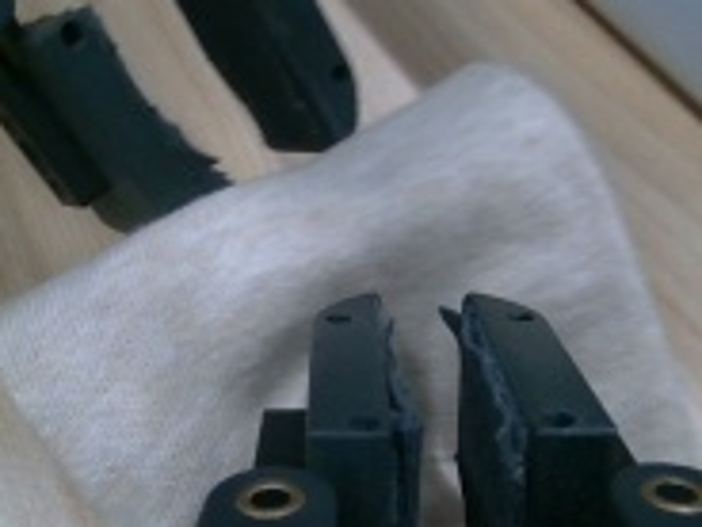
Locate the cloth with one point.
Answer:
[150, 364]

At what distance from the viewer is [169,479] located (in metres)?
0.087

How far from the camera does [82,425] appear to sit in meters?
0.085

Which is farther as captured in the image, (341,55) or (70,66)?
(341,55)

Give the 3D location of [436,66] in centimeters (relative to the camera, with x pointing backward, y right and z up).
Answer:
(-18.1, 1.8, 4.2)

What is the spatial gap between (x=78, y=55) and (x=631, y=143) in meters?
0.112

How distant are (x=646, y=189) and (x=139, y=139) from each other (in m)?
0.101

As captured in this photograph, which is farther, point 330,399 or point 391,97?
point 391,97

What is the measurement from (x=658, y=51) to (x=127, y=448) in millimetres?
137

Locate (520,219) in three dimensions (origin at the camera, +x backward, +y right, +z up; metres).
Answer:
(-0.098, 0.020, 0.005)

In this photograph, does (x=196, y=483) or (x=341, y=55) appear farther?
(x=341, y=55)

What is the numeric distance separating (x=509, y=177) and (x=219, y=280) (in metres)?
0.036

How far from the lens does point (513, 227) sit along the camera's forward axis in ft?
0.320

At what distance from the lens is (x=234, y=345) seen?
90 mm

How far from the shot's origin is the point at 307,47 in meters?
0.125

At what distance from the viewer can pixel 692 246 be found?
0.155m

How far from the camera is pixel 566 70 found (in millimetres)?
180

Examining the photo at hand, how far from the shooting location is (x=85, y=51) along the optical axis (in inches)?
4.01
